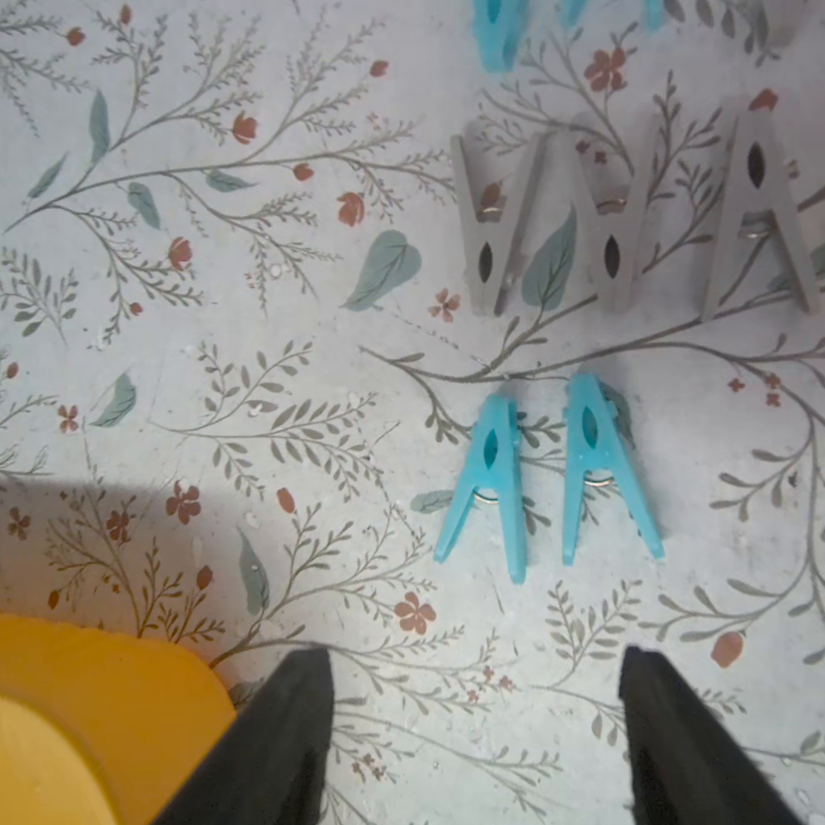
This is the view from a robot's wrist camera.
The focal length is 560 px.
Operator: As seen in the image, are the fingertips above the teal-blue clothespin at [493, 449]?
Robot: Nope
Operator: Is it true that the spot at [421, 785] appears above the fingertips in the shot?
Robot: Nope
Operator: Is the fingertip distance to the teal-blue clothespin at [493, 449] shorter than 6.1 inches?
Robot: Yep
